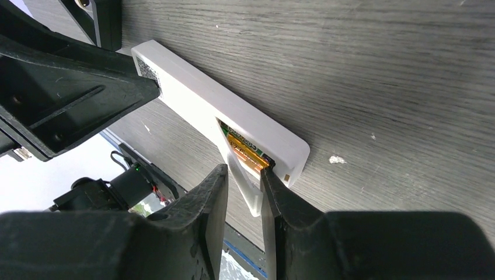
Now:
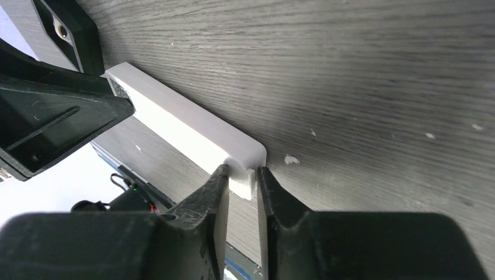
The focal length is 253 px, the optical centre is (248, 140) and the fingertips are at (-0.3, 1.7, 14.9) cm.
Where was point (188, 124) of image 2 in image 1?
[228, 114]
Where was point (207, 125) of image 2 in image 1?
[248, 116]
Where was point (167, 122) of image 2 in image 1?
[200, 109]
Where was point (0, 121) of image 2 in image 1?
[25, 96]
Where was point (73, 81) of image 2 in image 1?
[93, 57]
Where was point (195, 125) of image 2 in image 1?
[235, 116]
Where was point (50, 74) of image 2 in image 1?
[67, 48]
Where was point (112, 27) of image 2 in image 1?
[142, 0]
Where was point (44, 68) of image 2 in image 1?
[61, 40]
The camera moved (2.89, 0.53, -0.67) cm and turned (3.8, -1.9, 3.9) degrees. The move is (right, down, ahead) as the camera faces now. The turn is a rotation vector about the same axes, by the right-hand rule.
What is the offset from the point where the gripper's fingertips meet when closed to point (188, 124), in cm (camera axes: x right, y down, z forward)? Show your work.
Match in image 1: (228, 114)
Lens distortion: small
With the camera's turn undone = (228, 114) rotated by (-3.8, 1.9, -3.9) degrees = (235, 132)
Parallax in x = 235 - 188 = 47 px
Pixels from centre = 235 - 248 = -13 px
Depth = (focal length * move right - pixels from centre * move ahead) / parallax = (253 * 2.89 - (-13) * (-0.67)) / 47 = (731.17 - 8.71) / 47 = 722.46 / 47 = 15.4 cm
Right of the camera = (x - centre x) * depth / focal length = (188 - 248) * 15.4 / 253 = -3.7 cm
Down from the camera = (y - centre y) * depth / focal length = (124 - 140) * 15.4 / 253 = -1.0 cm
Offset = (right, down, depth) - fingertips = (-3.7, -1.0, 15.4) - (-0.3, 1.7, 14.9) = (-3.4, -2.7, 0.5) cm
Between the fingers? no
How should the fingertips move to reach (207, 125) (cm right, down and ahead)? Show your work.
Match in image 1: (248, 116)
Lens distortion: small
With the camera's turn undone = (248, 116) rotated by (-3.8, 1.9, -3.9) degrees = (255, 133)
Parallax in x = 255 - 207 = 48 px
Pixels from centre = 255 - 248 = 7 px
Depth = (focal length * move right - pixels from centre * move ahead) / parallax = (253 * 2.89 - 7 * (-0.67)) / 48 = (731.17 - (-4.69)) / 48 = 735.86 / 48 = 15.3 cm
Right of the camera = (x - centre x) * depth / focal length = (207 - 248) * 15.3 / 253 = -2.5 cm
Down from the camera = (y - centre y) * depth / focal length = (125 - 140) * 15.3 / 253 = -0.9 cm
Offset = (right, down, depth) - fingertips = (-2.5, -0.9, 15.3) - (-0.3, 1.7, 14.9) = (-2.2, -2.6, 0.4) cm
Between the fingers? no
